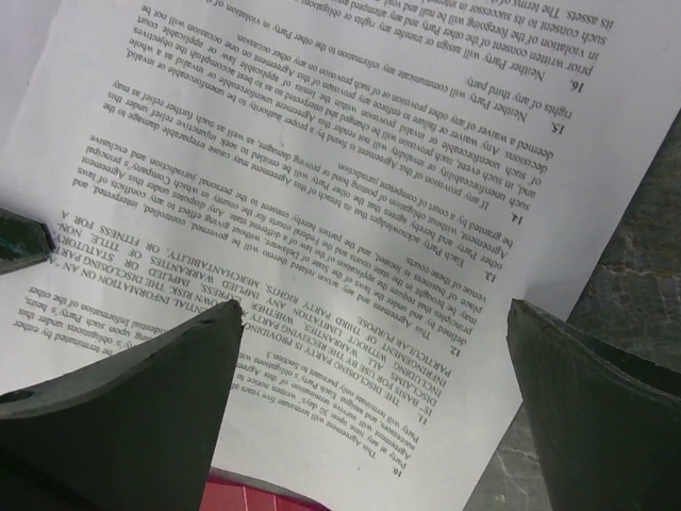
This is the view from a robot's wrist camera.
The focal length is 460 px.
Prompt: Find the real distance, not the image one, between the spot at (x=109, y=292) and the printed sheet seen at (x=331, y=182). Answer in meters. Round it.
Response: It comes to 0.10 m.

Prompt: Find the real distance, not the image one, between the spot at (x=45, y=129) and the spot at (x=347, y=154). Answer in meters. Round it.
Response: It comes to 0.12 m.

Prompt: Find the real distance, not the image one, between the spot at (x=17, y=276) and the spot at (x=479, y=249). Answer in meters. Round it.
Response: It comes to 0.18 m.

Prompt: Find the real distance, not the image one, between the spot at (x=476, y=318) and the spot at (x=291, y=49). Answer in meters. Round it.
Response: It comes to 0.12 m.

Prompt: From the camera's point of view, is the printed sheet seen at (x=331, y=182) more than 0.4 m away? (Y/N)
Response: N

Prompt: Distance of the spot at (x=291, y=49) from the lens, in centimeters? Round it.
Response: Roughly 16 cm.

